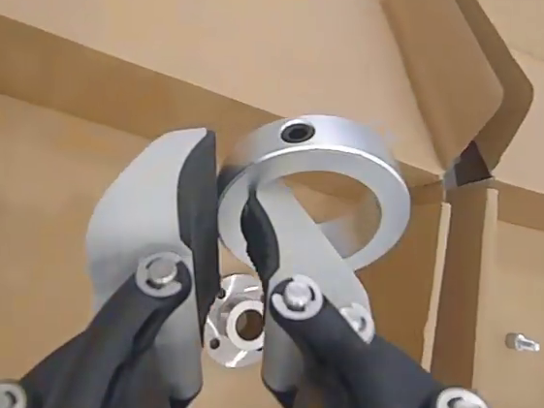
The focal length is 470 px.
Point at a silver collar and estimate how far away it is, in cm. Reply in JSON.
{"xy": [392, 192], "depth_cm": 12.3}
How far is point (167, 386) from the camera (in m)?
0.09
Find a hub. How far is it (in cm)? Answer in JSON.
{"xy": [231, 328], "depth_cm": 26.5}
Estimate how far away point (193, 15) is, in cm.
27.1
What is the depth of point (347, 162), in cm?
11.9
